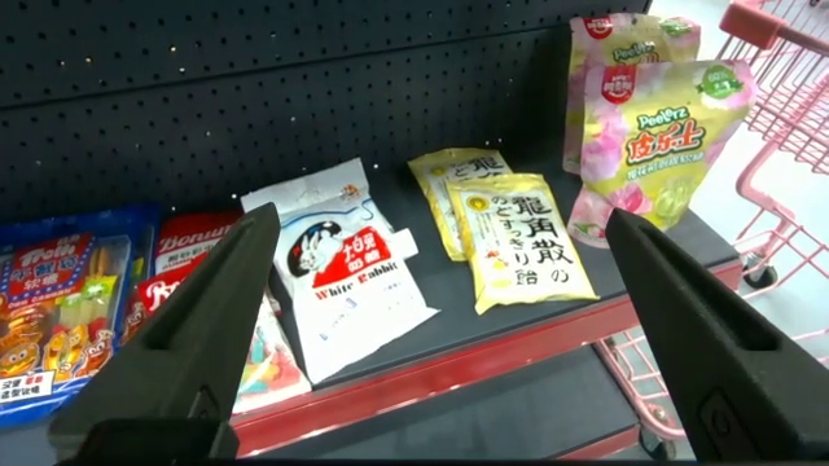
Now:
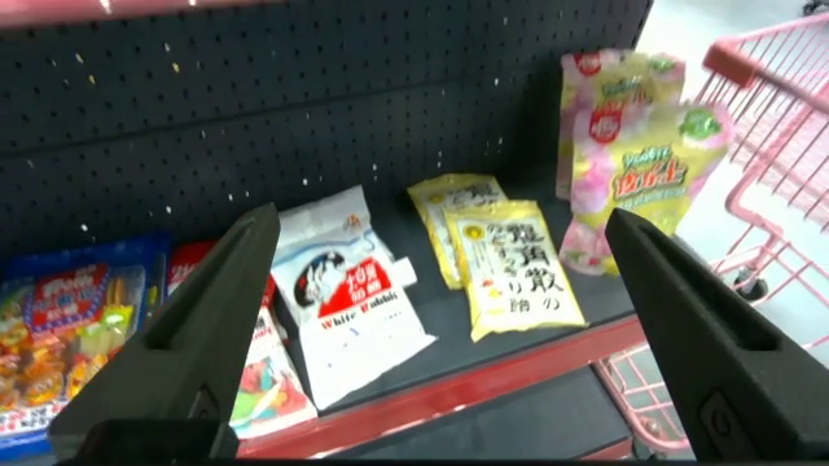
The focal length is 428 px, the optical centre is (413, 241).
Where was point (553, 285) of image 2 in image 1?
[562, 257]
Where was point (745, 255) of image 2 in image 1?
[755, 240]
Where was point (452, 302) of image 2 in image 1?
[455, 274]
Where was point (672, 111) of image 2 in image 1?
[690, 69]
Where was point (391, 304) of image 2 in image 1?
[391, 275]
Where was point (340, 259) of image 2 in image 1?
[336, 228]
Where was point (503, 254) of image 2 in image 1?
[508, 225]
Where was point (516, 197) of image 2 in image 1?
[521, 170]
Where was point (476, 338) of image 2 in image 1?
[480, 310]
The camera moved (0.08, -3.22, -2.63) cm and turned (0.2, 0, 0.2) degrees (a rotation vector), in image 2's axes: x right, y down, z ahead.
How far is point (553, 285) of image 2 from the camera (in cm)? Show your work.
In image 1: (562, 257)
Lens distortion: small
Without the rotation = (562, 257) rotated by (-0.2, 0, -0.2) degrees = (562, 258)
Disparity in y = 258 − 285 = -27 px
Pixels from centre = 258 − 241 = 17 px
Depth = (focal length × move down − pixels from centre × move ahead) ÷ disparity = (428 × (-3.22) − 17 × (-2.63)) ÷ (-27) = (-1378.16 − (-44.71)) ÷ (-27) = -1333.45 ÷ (-27) = 49.4 cm
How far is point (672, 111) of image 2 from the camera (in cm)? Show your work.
In image 1: (690, 69)
Lens distortion: small
Without the rotation = (690, 69) rotated by (-0.2, 0, -0.2) degrees = (689, 70)
Disparity in y = 70 − 111 = -41 px
Pixels from centre = 70 − 241 = -171 px
Depth = (focal length × move down − pixels from centre × move ahead) ÷ disparity = (428 × (-3.22) − (-171) × (-2.63)) ÷ (-41) = (-1378.16 − 449.73) ÷ (-41) = -1827.89 ÷ (-41) = 44.6 cm
